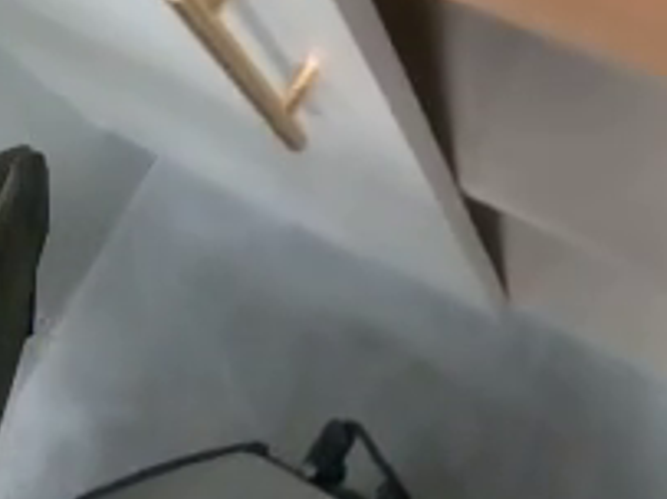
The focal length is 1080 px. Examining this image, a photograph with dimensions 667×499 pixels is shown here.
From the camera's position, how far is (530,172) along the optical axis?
1.984 ft

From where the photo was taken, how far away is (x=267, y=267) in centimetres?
106.3

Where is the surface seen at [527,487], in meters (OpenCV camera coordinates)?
(0.171, 0.208, 0.943)

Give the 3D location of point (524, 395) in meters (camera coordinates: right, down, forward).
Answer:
(0.172, 0.130, 0.961)

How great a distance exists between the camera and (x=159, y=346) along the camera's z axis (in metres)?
1.087

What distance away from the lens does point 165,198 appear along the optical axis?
110.8cm

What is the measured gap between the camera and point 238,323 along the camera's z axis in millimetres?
1064

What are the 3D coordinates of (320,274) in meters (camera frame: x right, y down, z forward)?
(-0.010, 0.023, 1.046)

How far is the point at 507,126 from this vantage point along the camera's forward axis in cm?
61.3

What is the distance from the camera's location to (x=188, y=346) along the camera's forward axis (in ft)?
3.534

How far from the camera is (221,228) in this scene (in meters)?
1.087

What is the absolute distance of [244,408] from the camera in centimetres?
104.6
